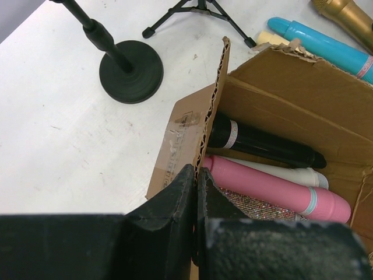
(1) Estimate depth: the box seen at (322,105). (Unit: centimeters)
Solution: 20.0 cm
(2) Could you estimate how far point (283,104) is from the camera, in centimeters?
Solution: 21.6 cm
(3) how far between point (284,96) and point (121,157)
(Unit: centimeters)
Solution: 30.9 cm
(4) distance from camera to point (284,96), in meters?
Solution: 0.201 m
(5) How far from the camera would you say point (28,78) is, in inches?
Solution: 18.5 in
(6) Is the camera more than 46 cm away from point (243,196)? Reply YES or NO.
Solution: NO
